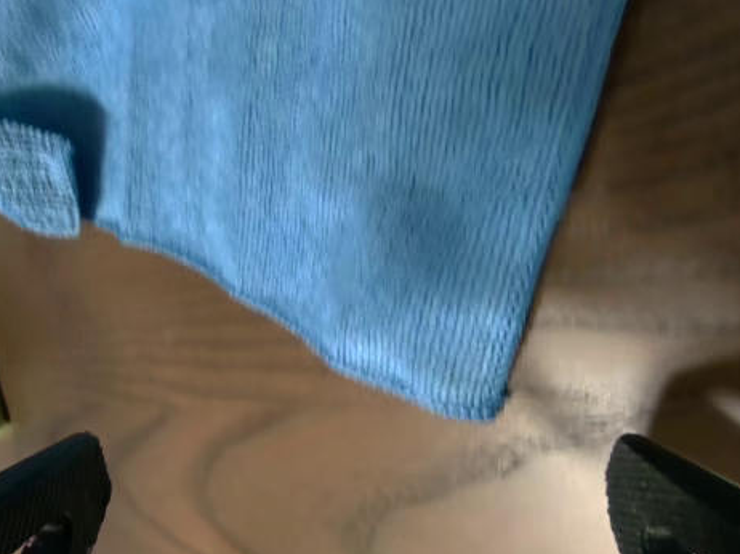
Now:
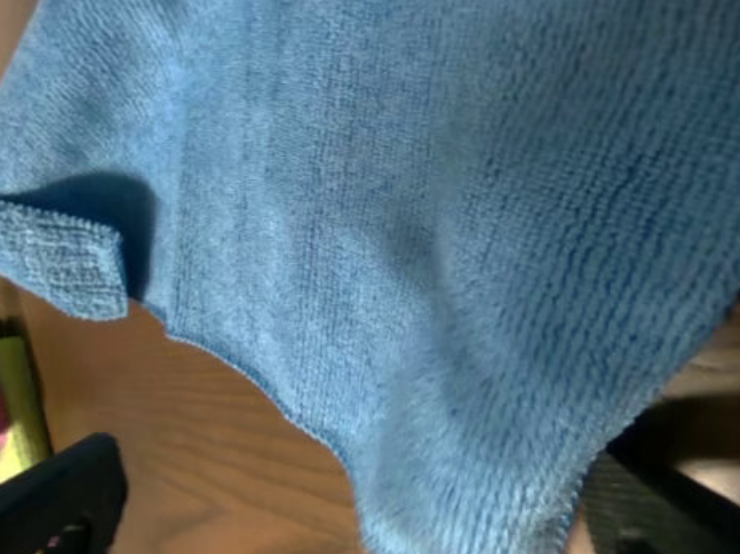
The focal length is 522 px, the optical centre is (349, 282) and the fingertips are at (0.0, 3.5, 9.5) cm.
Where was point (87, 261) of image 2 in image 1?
[38, 169]
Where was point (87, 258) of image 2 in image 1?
[38, 166]
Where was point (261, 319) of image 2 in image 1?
[207, 208]
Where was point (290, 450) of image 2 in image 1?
[236, 333]
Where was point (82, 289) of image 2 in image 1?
[33, 197]
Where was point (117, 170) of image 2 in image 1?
[66, 85]
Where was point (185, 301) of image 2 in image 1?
[136, 204]
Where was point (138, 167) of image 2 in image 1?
[87, 81]
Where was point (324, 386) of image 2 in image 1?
[262, 255]
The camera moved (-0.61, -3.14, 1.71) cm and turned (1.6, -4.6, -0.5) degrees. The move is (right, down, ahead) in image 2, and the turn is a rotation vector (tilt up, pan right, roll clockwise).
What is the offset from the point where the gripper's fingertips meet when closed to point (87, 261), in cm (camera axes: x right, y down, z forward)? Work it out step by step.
In image 1: (38, 169)
Lens distortion: small
With the camera's turn undone = (38, 169) rotated by (-1.6, 4.6, 0.5) degrees = (95, 186)
Shift in y = 186 - 261 = -75 px
Pixels from centre = 186 - 282 = -96 px
Depth = (focal length · move down - pixels from centre · move ahead) / shift = (522 · (-3.14) - (-96) · 1.71) / (-75) = (-1639.08 - (-164.16)) / (-75) = -1474.92 / (-75) = 19.7 cm
Right of the camera = (x - centre x) · depth / focal length = (87 - 349) · 19.7 / 522 = -9.9 cm
Down from the camera = (y - centre y) · depth / focal length = (261 - 282) · 19.7 / 522 = -0.8 cm
From the fingertips = (right, down, depth) - fingertips = (-9.9, -0.8, 19.7) - (0.0, 3.5, 9.5) = (-9.9, -4.3, 10.2) cm
Between the fingers? no
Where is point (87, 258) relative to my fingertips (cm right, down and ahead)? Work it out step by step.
In image 1: (38, 166)
Lens distortion: small
With the camera's turn undone = (38, 166) rotated by (-1.6, 4.6, 0.5) degrees = (95, 183)
Shift in y = 183 - 258 = -75 px
Pixels from centre = 183 - 282 = -99 px
Depth = (focal length · move down - pixels from centre · move ahead) / shift = (522 · (-3.14) - (-99) · 1.71) / (-75) = (-1639.08 - (-169.29)) / (-75) = -1469.79 / (-75) = 19.6 cm
Right of the camera = (x - centre x) · depth / focal length = (87 - 349) · 19.6 / 522 = -9.8 cm
Down from the camera = (y - centre y) · depth / focal length = (258 - 282) · 19.6 / 522 = -0.9 cm
From the fingertips = (right, down, depth) - fingertips = (-9.8, -0.9, 19.6) - (0.0, 3.5, 9.5) = (-9.8, -4.4, 10.1) cm
Between the fingers? no
